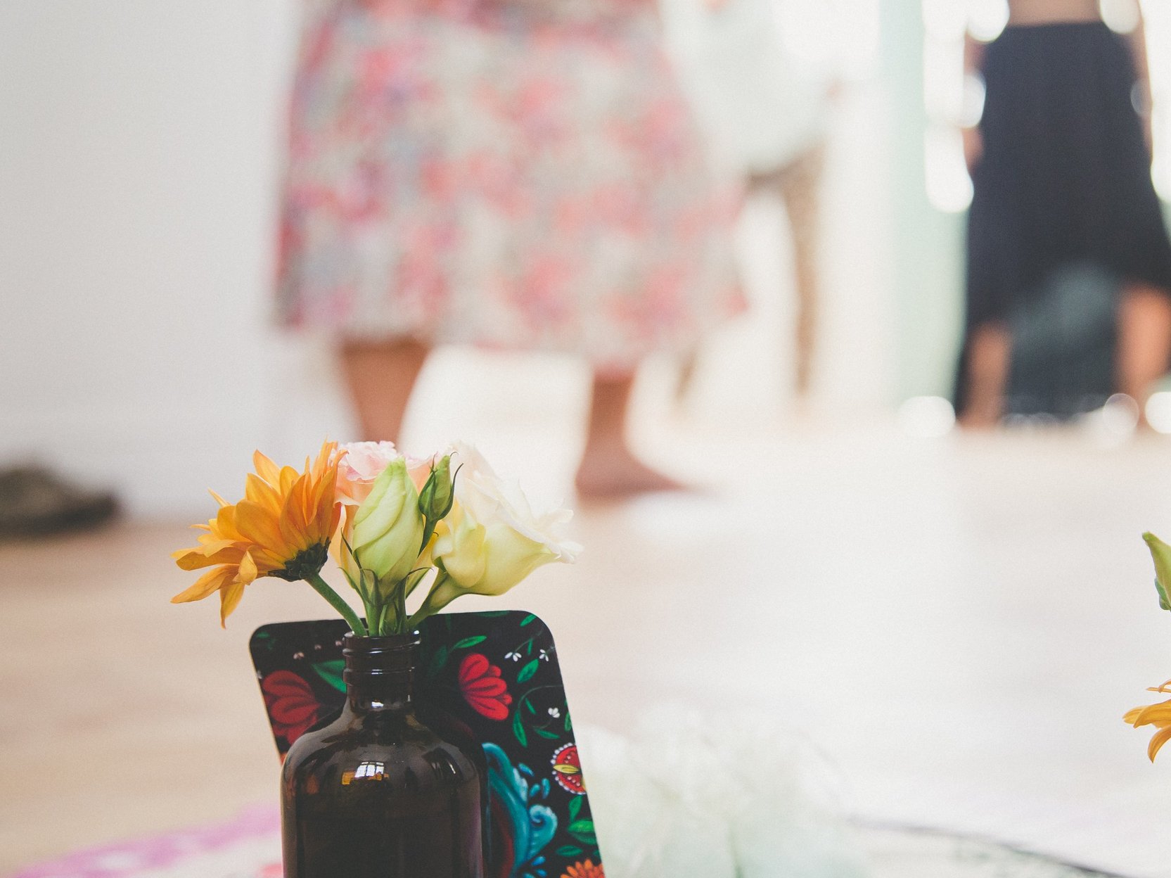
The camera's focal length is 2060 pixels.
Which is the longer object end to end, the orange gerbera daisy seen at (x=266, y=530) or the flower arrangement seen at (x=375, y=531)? the flower arrangement
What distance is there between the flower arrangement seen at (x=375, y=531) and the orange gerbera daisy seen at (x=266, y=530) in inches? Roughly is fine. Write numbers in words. two inches
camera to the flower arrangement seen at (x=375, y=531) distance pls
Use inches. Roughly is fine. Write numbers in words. thirty-three inches
